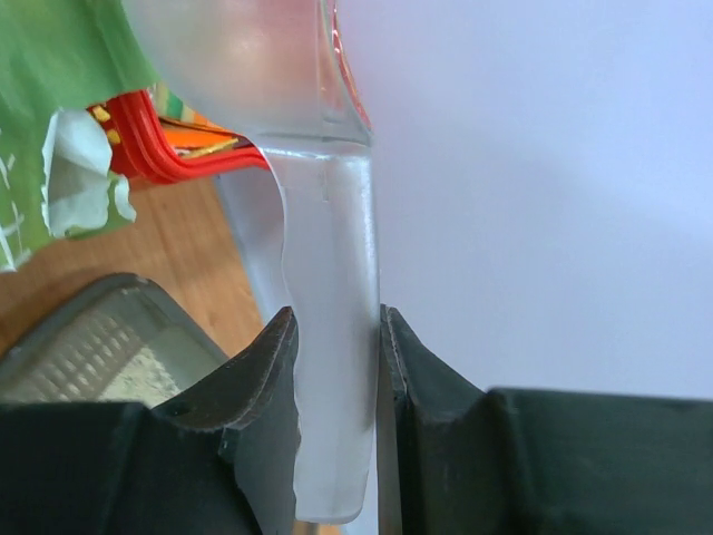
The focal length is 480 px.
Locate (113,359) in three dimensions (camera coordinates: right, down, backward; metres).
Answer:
(-0.203, 0.077, -0.388)

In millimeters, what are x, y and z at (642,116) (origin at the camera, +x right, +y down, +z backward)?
(271, -143, -463)

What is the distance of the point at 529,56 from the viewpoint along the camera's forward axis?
487 millimetres

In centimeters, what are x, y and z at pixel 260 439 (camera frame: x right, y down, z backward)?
(-1.6, 2.8, -7.7)

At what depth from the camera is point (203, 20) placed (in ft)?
0.363

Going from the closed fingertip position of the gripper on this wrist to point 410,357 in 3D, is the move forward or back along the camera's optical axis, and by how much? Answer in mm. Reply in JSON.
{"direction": "back", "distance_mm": 47}

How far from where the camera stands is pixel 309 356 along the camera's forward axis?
0.422 ft

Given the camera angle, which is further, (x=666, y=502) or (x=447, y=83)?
(x=447, y=83)

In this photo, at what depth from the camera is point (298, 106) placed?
11.4 cm

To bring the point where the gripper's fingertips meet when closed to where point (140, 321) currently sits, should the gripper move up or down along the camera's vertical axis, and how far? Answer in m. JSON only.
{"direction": "down", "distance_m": 0.031}

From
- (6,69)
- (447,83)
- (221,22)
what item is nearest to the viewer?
(221,22)

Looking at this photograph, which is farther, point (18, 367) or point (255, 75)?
point (18, 367)

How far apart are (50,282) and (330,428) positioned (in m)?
0.404

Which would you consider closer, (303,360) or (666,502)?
(666,502)

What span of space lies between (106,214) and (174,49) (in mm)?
143

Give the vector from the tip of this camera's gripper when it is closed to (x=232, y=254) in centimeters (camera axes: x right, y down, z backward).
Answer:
(-15.8, -3.5, -50.1)

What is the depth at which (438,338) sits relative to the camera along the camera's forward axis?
60.8cm

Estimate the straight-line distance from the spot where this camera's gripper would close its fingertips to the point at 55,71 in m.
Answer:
0.194

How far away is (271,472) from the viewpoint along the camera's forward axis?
0.290 ft

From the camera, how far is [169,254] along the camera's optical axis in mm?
555

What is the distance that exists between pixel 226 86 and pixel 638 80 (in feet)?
1.539

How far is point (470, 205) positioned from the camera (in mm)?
549

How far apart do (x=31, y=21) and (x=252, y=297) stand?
479 millimetres

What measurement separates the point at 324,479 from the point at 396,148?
0.477m

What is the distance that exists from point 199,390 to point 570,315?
52.8 centimetres

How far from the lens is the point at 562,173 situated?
50.4 cm

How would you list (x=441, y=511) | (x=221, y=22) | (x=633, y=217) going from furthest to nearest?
(x=633, y=217), (x=221, y=22), (x=441, y=511)
